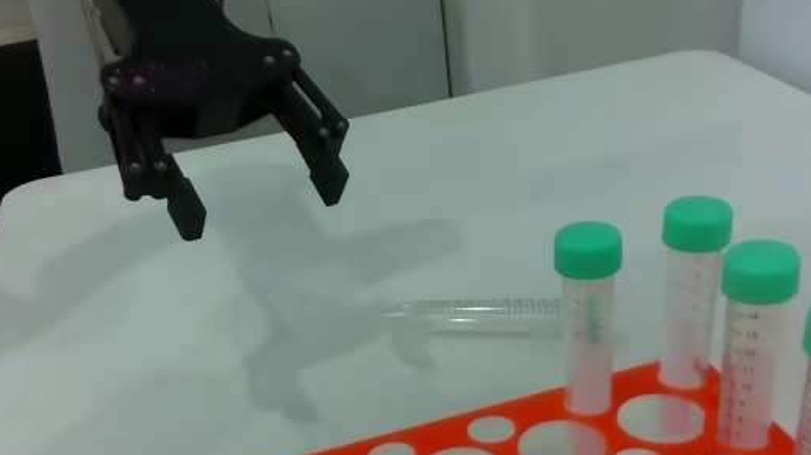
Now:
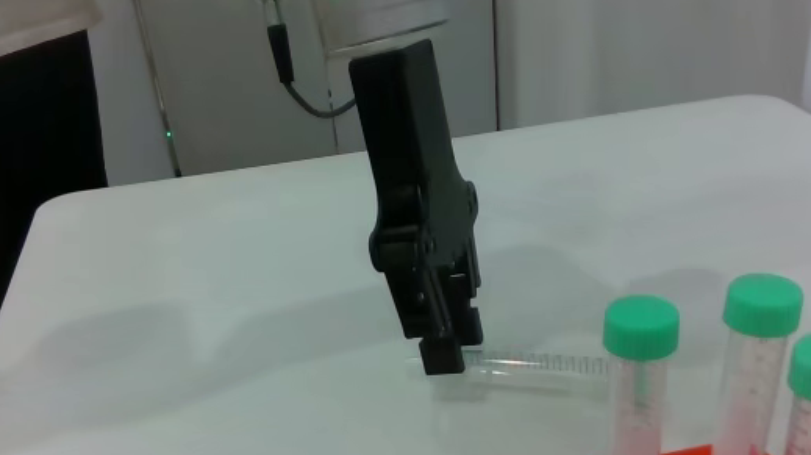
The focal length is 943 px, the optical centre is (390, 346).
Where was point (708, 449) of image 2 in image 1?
[657, 365]
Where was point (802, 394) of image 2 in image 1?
[734, 297]
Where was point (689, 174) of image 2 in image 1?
[636, 130]
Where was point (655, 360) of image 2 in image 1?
[602, 279]
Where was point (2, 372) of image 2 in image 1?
out of view
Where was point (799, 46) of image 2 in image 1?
[736, 4]
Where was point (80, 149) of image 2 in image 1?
[38, 143]
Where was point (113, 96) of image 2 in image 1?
[67, 91]
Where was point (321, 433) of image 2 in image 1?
[298, 387]
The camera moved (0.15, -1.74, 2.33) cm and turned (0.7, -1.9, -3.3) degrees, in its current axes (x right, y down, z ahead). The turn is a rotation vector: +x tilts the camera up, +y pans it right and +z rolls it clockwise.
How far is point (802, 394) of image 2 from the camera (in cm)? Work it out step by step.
In image 1: (734, 297)
Lens distortion: small
With the camera's turn undone = (734, 297) rotated by (-0.7, 1.9, 3.3) degrees = (772, 329)
Disparity in y = 329 - 394 = -65 px
Pixels from centre = 329 - 346 = -17 px
Depth = (focal length * move down - pixels from centre * move ahead) / disparity = (943 * (-1.74) - (-17) * 2.33) / (-65) = (-1640.82 - (-39.61)) / (-65) = -1601.21 / (-65) = 24.6 cm
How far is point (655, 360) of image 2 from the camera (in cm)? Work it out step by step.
In image 1: (602, 279)
Lens distortion: small
With the camera's turn undone = (602, 279) rotated by (-0.7, 1.9, 3.3) degrees = (638, 303)
Disparity in y = 303 - 360 = -57 px
Pixels from centre = 303 - 346 = -43 px
Depth = (focal length * move down - pixels from centre * move ahead) / disparity = (943 * (-1.74) - (-43) * 2.33) / (-57) = (-1640.82 - (-100.19)) / (-57) = -1540.63 / (-57) = 27.0 cm
